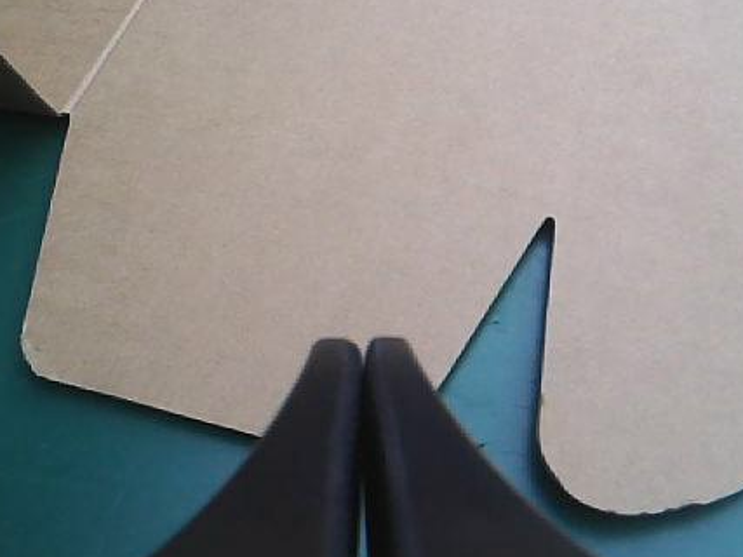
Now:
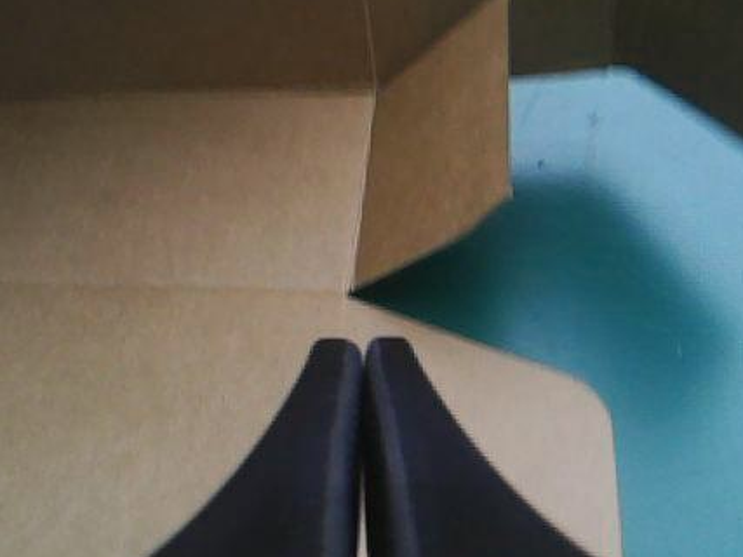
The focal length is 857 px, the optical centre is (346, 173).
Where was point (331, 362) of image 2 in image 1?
on the gripper
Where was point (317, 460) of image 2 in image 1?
on the gripper
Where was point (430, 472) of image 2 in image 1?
on the gripper
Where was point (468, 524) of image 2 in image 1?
on the gripper
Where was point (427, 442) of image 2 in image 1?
on the gripper
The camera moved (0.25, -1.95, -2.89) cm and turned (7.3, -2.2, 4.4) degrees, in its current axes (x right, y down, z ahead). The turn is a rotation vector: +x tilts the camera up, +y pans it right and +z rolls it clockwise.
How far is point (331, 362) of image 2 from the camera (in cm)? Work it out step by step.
In image 1: it moves with the camera, so can't triangulate
Depth by eye ≈ 10.9 cm
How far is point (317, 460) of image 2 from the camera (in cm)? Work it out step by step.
In image 1: it moves with the camera, so can't triangulate
Depth by eye ≈ 8.6 cm
